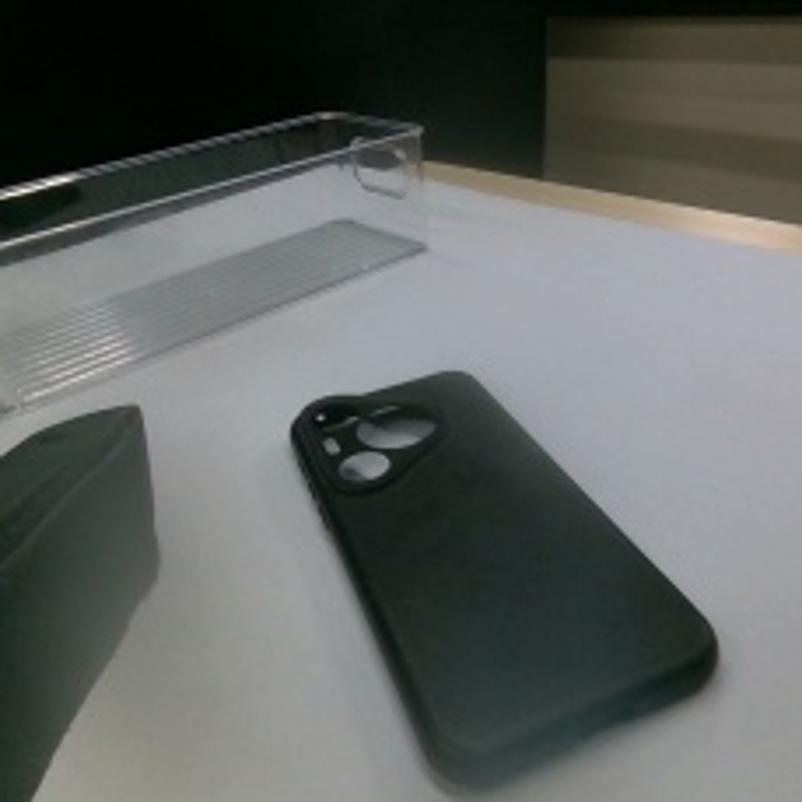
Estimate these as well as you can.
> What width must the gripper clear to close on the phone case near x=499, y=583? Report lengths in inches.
approx. 3 in
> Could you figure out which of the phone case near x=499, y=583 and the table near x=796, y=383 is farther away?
the table
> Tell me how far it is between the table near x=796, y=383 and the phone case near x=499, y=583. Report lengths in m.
approx. 0.16 m
